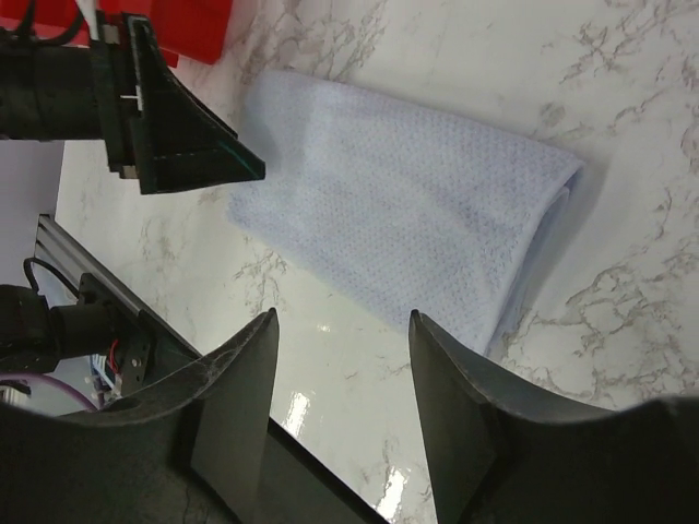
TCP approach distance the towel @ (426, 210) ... 4.4 in
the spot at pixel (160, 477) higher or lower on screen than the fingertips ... Lower
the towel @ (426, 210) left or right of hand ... Right
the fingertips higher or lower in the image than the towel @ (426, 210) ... Lower
